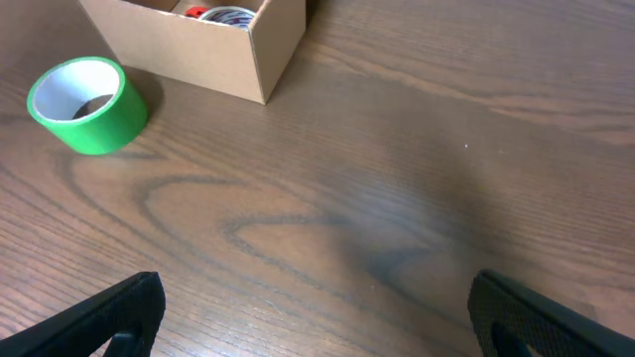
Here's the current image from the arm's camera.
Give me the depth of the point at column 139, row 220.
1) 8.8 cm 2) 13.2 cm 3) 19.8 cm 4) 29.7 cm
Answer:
4
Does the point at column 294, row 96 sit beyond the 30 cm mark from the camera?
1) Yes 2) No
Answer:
1
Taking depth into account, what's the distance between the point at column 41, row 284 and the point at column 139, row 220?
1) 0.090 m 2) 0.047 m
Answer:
1
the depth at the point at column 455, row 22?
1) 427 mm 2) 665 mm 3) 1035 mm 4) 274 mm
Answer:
1
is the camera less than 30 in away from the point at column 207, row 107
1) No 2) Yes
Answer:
2
